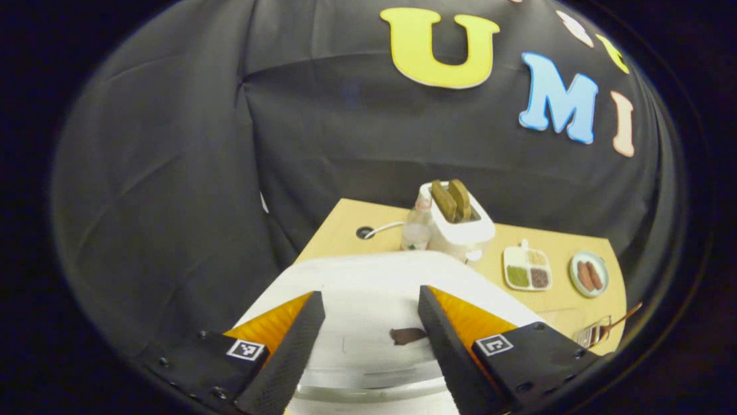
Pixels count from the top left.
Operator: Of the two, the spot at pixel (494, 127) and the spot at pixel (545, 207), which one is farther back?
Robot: The spot at pixel (545, 207)
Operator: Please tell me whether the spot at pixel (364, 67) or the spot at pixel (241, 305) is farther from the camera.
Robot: The spot at pixel (241, 305)
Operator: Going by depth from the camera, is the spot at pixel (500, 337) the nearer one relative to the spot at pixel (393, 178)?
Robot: Yes
